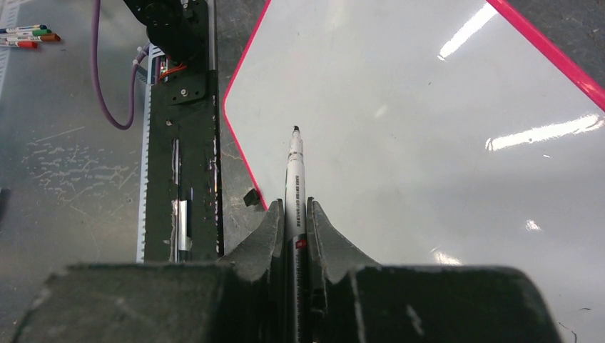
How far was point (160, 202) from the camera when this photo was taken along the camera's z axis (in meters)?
0.45

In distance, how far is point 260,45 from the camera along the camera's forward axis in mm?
350

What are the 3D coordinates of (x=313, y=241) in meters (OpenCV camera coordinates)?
(0.004, 0.023, 0.102)

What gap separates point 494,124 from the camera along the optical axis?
182mm

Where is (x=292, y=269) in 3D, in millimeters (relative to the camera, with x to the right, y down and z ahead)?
(-3, 35, 110)

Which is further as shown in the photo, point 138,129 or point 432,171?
point 138,129

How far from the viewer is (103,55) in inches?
22.44

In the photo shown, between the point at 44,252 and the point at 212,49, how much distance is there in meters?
0.41

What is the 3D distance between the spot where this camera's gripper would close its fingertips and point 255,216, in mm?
269

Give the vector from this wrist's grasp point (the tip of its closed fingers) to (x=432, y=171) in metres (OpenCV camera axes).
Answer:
(0.092, -0.018, 0.062)

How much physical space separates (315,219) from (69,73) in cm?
67.3

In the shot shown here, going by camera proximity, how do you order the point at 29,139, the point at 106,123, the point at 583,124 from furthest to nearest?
the point at 29,139 → the point at 106,123 → the point at 583,124

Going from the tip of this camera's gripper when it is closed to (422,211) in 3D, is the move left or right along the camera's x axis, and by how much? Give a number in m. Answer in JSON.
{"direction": "right", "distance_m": 0.088}

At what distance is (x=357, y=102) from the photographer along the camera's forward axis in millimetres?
249

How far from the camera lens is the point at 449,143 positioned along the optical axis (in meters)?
0.20

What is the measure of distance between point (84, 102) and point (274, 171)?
42.5 centimetres

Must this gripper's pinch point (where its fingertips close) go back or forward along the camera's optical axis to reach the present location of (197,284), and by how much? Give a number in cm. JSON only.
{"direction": "back", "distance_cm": 11.4}

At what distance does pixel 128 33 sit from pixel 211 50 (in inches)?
7.59

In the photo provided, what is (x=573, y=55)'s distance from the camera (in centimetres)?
36.7

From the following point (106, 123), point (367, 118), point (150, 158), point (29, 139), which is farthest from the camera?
point (29, 139)

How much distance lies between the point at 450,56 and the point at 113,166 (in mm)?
497

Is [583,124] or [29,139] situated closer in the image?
[583,124]

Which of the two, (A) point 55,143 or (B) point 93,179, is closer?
(B) point 93,179

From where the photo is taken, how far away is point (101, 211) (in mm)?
471

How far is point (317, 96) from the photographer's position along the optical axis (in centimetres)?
28.1

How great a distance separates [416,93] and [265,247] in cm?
17.1

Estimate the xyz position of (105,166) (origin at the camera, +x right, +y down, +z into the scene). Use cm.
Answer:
(-31.4, -1.0, 49.3)
